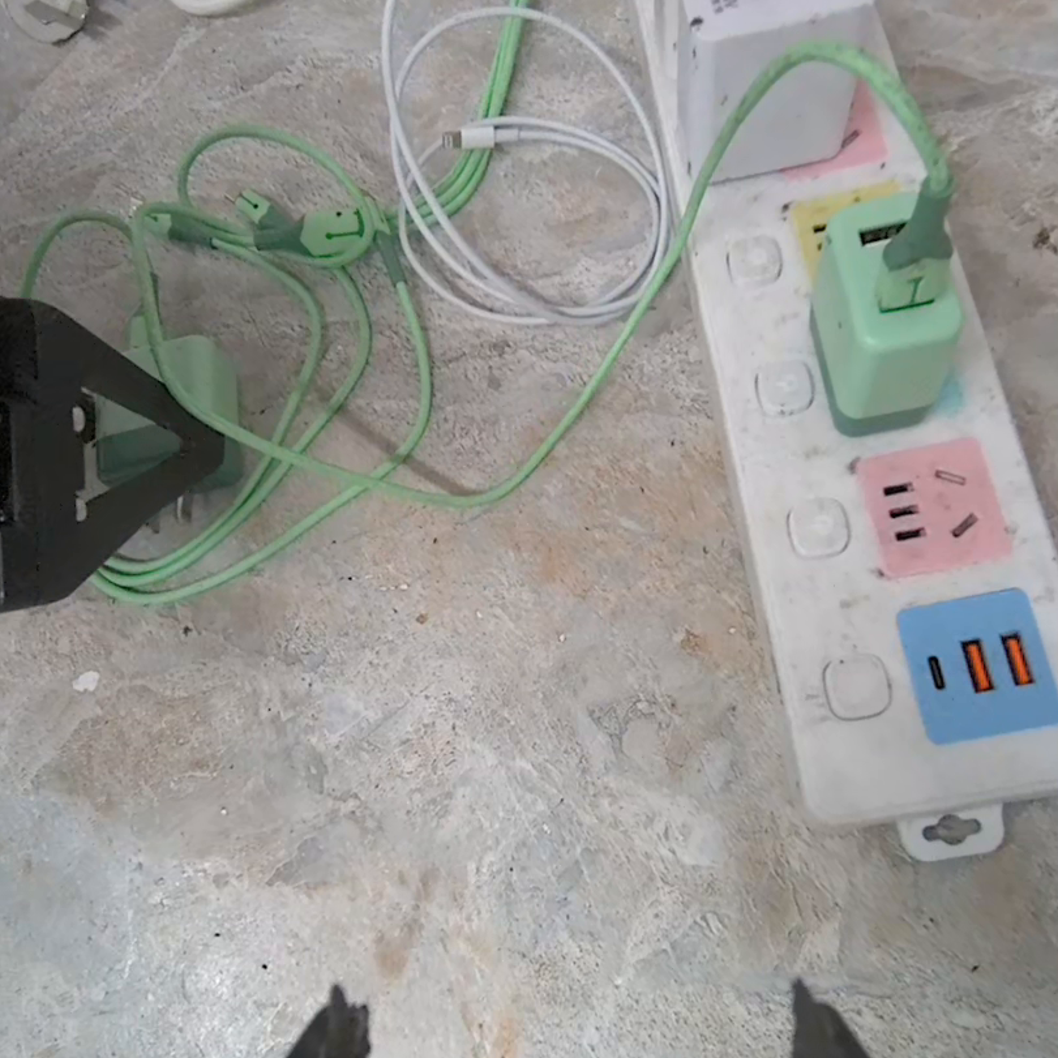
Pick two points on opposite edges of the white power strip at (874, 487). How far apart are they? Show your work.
True size ~ 7.9 cm
Opposite edges: (743, 531), (1018, 440)
Size in the image = sqrt((1018 - 743)**2 + (531 - 440)**2) = 290 px
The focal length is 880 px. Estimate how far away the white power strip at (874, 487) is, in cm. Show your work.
Depth = focal length * true size / size in the image = 880 * 7.9 / 290 = 24.0 cm
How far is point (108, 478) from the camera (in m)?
0.26
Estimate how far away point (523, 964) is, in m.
0.25
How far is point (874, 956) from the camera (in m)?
0.24
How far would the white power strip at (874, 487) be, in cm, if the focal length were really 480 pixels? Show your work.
Depth = focal length * true size / size in the image = 480 * 7.9 / 290 = 13.1 cm
